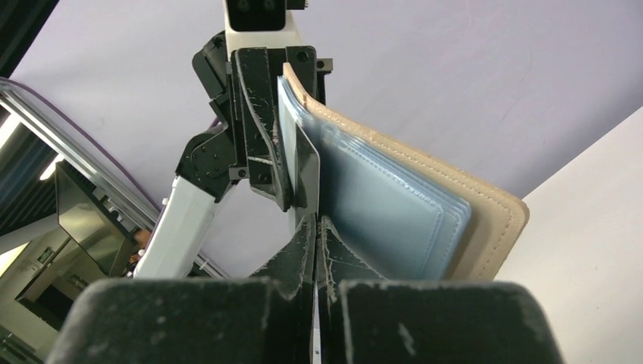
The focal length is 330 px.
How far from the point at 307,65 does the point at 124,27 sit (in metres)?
0.597

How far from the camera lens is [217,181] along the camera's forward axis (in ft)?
1.140

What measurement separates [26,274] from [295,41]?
18.150ft

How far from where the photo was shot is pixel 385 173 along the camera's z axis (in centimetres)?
12.2

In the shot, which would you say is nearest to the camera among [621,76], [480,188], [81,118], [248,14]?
[480,188]

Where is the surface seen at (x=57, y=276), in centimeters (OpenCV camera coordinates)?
(-348.7, 123.8, 431.1)

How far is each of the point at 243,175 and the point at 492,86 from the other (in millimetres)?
577

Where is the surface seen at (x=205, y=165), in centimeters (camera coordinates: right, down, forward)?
(-11.9, -1.8, 33.8)

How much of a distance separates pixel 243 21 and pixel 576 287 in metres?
0.523

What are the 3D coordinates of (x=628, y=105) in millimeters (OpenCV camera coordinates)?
(598, -150, 632)

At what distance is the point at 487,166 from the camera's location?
68.6cm

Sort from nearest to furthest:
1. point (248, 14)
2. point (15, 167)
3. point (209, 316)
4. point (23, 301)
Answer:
point (209, 316)
point (248, 14)
point (15, 167)
point (23, 301)

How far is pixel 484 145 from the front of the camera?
0.674m

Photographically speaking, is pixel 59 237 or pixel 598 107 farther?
pixel 59 237

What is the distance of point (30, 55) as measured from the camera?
66.9 cm

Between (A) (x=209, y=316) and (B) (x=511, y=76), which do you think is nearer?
(A) (x=209, y=316)

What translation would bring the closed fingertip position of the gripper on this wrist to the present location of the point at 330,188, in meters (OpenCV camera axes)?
(0.007, -0.014, 0.003)

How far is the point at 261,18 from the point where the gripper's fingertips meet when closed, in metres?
0.172

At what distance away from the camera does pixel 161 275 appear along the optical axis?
0.415 meters

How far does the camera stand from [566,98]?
0.636m

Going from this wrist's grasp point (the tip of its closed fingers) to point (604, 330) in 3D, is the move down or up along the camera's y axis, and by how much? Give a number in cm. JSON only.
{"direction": "down", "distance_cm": 15.5}

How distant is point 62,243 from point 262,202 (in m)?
4.786

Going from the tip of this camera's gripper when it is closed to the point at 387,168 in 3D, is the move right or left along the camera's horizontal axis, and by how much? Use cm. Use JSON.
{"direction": "right", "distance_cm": 2.6}

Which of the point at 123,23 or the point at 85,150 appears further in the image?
the point at 85,150

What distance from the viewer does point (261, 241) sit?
76.0 cm

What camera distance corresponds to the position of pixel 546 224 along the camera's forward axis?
0.561 metres

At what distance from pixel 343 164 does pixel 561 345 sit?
44.2 centimetres
